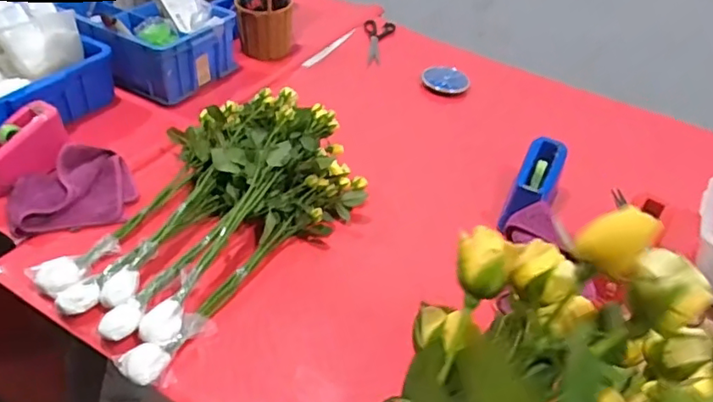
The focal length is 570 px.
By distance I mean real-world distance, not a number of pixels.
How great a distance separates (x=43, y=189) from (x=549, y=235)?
2.905ft

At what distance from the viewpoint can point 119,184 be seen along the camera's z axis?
1.06 meters

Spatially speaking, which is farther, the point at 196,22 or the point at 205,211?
the point at 196,22

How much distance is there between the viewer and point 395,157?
1.33 metres

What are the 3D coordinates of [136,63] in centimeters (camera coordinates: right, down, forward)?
(-49.7, -31.0, 128.9)

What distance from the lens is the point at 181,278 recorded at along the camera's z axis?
0.88m

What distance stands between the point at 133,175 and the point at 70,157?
0.12 meters

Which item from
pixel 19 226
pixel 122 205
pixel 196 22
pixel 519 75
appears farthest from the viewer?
pixel 519 75

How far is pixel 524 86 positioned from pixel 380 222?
677 millimetres

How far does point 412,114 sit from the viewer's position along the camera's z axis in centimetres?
144.9

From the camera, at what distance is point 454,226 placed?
1.09 meters

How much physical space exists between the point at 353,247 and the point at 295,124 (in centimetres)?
25.0

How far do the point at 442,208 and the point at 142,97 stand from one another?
2.446 feet

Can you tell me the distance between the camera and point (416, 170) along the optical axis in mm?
1292

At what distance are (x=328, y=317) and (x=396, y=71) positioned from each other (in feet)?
2.92

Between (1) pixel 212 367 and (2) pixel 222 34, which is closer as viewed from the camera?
(1) pixel 212 367

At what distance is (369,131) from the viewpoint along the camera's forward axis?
137.8 cm

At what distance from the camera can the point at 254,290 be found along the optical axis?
0.90 metres

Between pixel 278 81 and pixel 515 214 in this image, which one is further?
pixel 278 81

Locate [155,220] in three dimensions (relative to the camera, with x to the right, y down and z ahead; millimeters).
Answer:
(-353, 35, 1004)

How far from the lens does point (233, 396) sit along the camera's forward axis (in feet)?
2.60

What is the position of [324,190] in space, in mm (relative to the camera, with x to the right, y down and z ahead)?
(-59, -19, 1047)

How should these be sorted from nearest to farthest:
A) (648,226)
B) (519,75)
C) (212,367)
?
(648,226) < (212,367) < (519,75)
